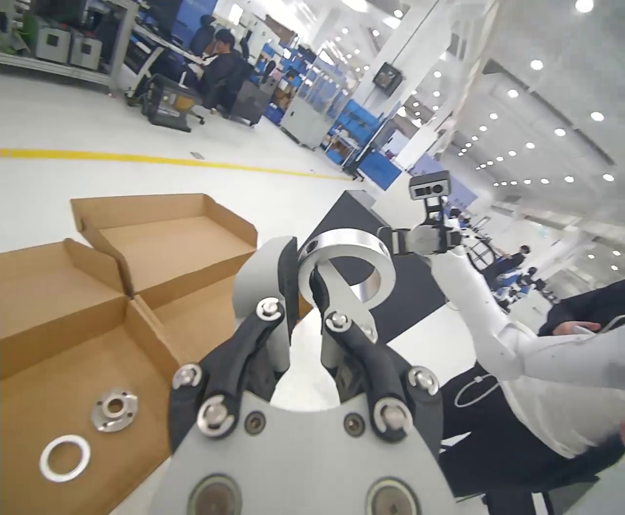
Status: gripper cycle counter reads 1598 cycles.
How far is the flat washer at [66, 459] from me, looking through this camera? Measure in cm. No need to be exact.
24 centimeters
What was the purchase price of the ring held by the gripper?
The photo cannot show its price.
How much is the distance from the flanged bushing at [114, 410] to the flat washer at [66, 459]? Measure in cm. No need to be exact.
7 centimeters
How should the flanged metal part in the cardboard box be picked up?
Grasp it gently by opposite sides of its outer rim and lift it straight up.
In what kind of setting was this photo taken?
An industrial workshop or factory floor.
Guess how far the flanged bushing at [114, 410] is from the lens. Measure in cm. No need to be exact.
30 centimeters
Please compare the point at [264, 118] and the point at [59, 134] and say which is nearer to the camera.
the point at [59, 134]
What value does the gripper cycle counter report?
1598 cycles.
